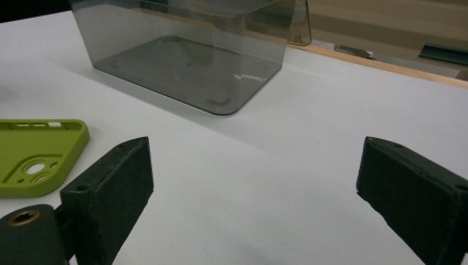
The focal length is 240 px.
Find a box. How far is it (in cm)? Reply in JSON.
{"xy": [195, 49], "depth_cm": 21.5}
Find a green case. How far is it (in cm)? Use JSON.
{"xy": [43, 144], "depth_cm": 20.2}
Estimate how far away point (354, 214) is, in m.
0.17
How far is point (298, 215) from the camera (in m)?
0.16
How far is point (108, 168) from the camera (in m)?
0.07
